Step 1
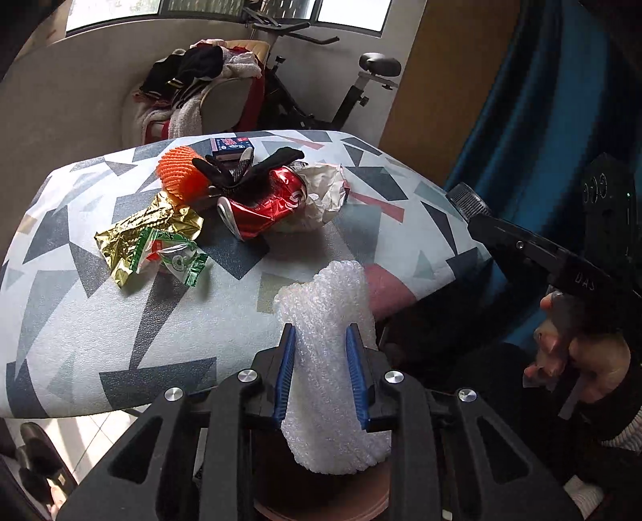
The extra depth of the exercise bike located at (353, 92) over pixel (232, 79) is 25.4 centimeters.
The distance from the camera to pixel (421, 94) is 61.8 centimeters.
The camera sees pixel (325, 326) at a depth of 12.2 centimeters.
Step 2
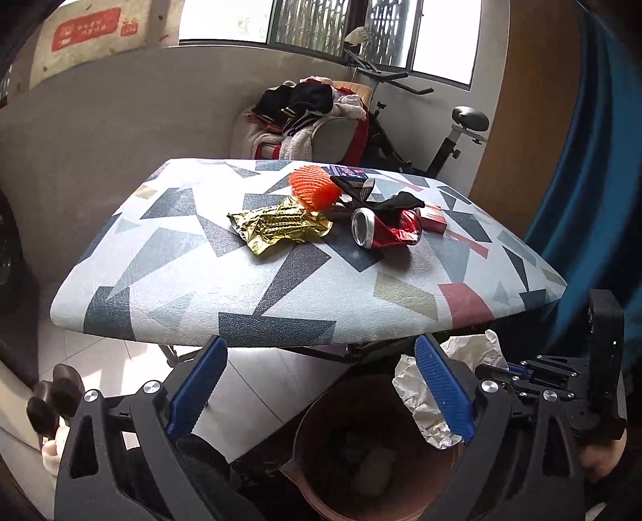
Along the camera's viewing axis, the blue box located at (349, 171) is 53.3 centimeters out.
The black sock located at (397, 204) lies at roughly 36.7 centimeters from the camera.
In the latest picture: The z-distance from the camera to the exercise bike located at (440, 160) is 109.2 centimeters.
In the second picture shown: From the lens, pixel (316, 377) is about 69.2 centimeters away.
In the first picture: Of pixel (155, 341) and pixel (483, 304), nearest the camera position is pixel (155, 341).
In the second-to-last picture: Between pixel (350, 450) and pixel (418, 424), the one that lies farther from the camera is pixel (350, 450).
